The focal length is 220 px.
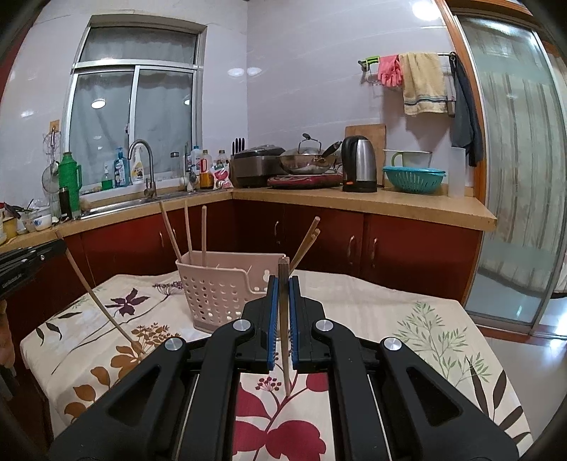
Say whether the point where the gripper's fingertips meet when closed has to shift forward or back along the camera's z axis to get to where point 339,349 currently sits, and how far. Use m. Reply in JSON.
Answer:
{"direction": "back", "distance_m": 0.066}

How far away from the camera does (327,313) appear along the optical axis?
424mm

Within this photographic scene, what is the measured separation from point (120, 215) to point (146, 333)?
592mm

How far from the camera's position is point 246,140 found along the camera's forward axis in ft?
5.83

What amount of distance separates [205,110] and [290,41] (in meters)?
0.89

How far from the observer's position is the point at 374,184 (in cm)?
81.6

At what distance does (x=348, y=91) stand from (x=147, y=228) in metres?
1.32

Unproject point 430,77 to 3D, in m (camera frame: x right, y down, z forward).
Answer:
(0.708, -0.729, 0.684)

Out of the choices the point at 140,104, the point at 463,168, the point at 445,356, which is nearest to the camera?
the point at 445,356

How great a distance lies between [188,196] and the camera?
1.02 m

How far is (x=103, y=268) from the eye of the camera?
67.3 cm

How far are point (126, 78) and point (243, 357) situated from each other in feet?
6.45

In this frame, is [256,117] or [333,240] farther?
[256,117]

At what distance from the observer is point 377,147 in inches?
41.03

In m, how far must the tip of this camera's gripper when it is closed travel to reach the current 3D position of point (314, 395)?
0.23

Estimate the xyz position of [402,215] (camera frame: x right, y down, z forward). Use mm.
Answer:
(337, -38, 559)

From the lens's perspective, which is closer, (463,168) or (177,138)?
(463,168)

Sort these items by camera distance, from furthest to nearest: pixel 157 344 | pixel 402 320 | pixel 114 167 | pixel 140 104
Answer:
pixel 140 104, pixel 114 167, pixel 402 320, pixel 157 344

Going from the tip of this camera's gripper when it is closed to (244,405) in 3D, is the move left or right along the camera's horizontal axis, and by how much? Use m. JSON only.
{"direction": "left", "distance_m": 0.054}

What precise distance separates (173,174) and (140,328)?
1.39 m

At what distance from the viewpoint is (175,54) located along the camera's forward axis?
1287mm

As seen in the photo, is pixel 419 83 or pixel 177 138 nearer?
pixel 419 83

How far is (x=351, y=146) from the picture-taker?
77.1cm

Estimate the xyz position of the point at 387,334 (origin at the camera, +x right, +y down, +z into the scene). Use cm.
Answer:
(19.1, 19.5, 33.7)

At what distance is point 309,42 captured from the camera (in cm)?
114.3

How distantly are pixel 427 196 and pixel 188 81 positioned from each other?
6.429ft

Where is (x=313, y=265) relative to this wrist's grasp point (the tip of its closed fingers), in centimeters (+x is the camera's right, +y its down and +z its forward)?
(11.2, 10.5, 70.8)
